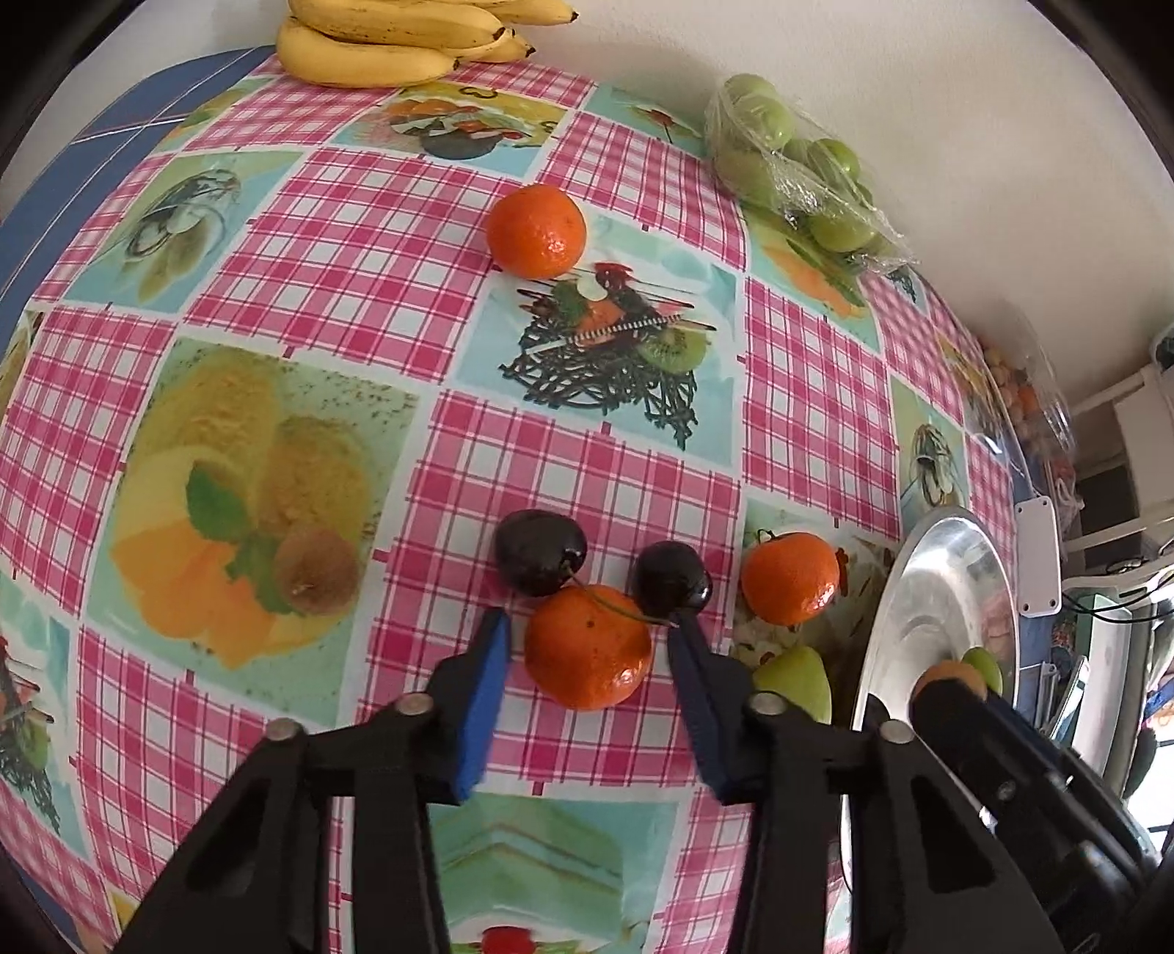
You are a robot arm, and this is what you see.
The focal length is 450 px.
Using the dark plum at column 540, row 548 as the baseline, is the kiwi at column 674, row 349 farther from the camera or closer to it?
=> Farther
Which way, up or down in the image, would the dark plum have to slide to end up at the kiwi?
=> Up
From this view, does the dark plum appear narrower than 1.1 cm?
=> No
